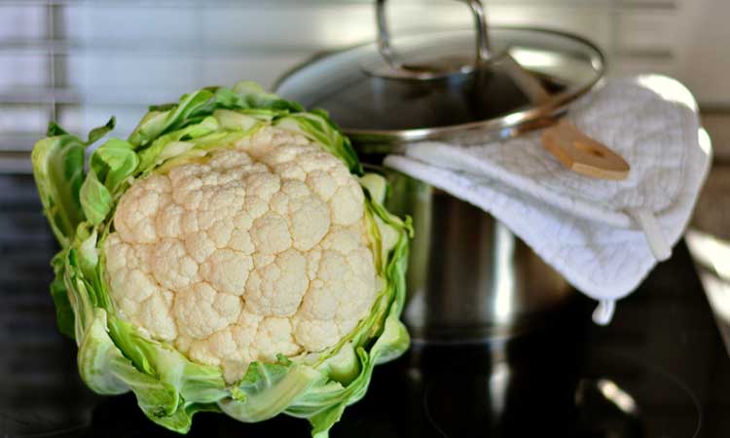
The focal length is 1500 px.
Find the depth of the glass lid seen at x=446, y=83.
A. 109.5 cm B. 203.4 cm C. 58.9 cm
A
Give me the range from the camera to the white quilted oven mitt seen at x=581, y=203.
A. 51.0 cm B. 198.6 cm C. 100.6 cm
C
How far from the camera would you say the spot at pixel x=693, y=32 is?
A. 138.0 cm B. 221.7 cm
A
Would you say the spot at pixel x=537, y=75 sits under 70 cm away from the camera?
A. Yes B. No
B
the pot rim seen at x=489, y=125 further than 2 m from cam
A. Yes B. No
B
